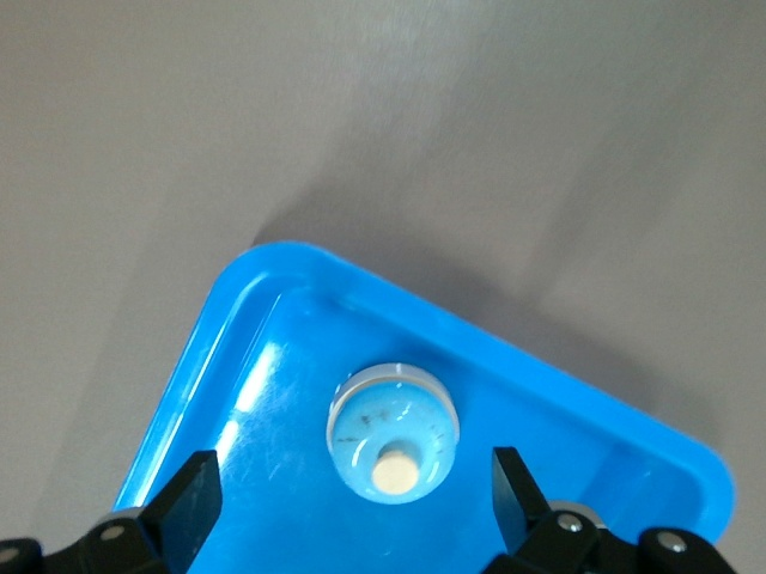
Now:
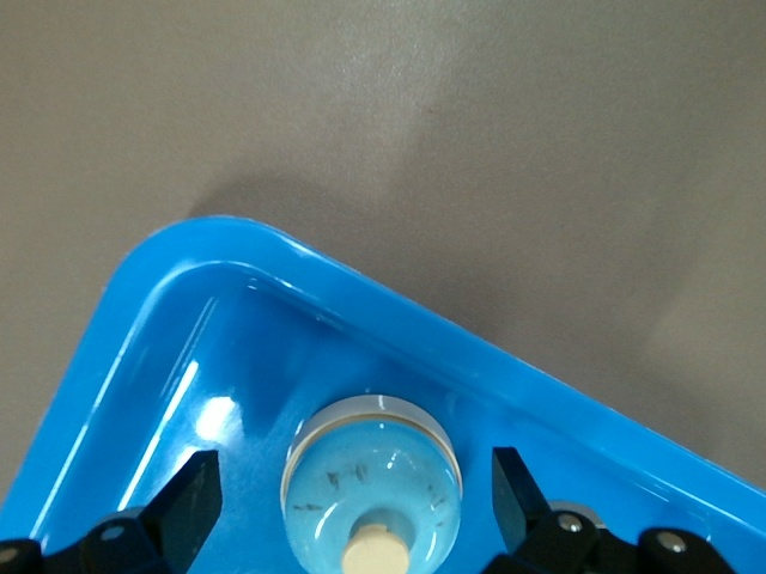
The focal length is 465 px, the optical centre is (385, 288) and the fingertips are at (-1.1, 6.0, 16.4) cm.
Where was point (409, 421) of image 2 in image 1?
[419, 381]
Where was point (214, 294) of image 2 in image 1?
[279, 292]
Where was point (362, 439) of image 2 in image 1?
[385, 394]
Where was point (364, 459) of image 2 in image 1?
[387, 407]
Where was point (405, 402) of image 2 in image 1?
[416, 368]
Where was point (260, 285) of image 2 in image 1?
[310, 284]
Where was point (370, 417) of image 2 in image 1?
[391, 379]
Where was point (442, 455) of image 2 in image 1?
[442, 404]
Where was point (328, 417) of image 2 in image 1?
[361, 379]
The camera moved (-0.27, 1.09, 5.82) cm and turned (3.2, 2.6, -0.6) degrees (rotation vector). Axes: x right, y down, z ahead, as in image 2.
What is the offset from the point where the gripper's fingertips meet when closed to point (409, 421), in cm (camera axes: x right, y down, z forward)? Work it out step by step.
In image 1: (419, 381)
Lens distortion: small
Without the rotation = (419, 381) rotated by (-3.2, -2.6, 0.6) degrees = (397, 408)
Shift in y = 408 - 421 = -13 px
Pixels from centre = 408 - 288 = 120 px
Depth = (focal length * move down - pixels from centre * move ahead) / shift = (465 * 1.09 - 120 * 5.82) / (-13) = (506.85 - 698.4) / (-13) = -191.55 / (-13) = 14.7 cm
Right of the camera = (x - centre x) * depth / focal length = (409 - 385) * 14.7 / 465 = 0.8 cm
Down from the camera = (y - centre y) * depth / focal length = (421 - 288) * 14.7 / 465 = 4.2 cm
Offset = (right, down, depth) - fingertips = (0.8, 4.2, 14.7) - (-1.1, 6.0, 16.4) = (1.9, -1.8, -1.7) cm
Would the fingertips close on that exact spot? no
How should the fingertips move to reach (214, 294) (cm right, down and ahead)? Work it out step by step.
In image 1: (279, 292)
Lens distortion: small
Without the rotation = (279, 292) rotated by (-3.2, -2.6, 0.6) degrees = (256, 317)
Shift in x = 256 - 214 = 42 px
Pixels from centre = 256 - 385 = -129 px
Depth = (focal length * move right - pixels from centre * move ahead) / shift = (465 * (-0.27) - (-129) * 5.82) / 42 = (-125.55 - (-750.78)) / 42 = 625.23 / 42 = 14.9 cm
Right of the camera = (x - centre x) * depth / focal length = (214 - 385) * 14.9 / 465 = -5.5 cm
Down from the camera = (y - centre y) * depth / focal length = (294 - 288) * 14.9 / 465 = 0.2 cm
Offset = (right, down, depth) - fingertips = (-5.5, 0.2, 14.9) - (-1.1, 6.0, 16.4) = (-4.4, -5.8, -1.5) cm
Would the fingertips close on that exact spot? no
